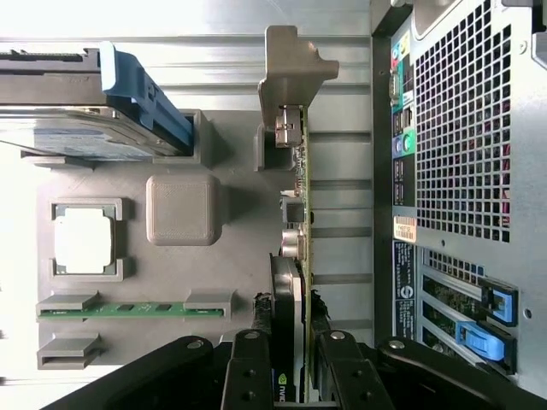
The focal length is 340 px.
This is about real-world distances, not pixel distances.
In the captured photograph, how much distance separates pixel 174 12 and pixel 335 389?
0.298 metres

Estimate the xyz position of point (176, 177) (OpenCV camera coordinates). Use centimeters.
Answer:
(-3.9, -1.3, 13.5)

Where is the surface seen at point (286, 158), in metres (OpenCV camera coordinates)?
(0.010, -0.038, 0.251)

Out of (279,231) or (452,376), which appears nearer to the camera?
(452,376)

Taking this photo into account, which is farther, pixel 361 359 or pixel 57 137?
pixel 57 137

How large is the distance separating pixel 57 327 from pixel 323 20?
335 mm

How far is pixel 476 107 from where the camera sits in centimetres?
16.2

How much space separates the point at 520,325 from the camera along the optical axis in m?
0.136

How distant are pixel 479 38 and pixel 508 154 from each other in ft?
0.196

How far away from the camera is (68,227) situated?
25.3 cm

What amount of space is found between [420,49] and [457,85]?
0.175 ft

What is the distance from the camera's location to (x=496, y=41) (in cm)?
14.8

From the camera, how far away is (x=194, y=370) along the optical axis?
3.68 inches

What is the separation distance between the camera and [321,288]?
11.16 inches

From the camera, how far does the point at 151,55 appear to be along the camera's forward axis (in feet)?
0.903

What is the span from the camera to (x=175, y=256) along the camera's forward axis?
27.4cm

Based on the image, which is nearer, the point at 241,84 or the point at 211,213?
the point at 211,213

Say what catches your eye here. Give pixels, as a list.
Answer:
- upright gpu [302,196]
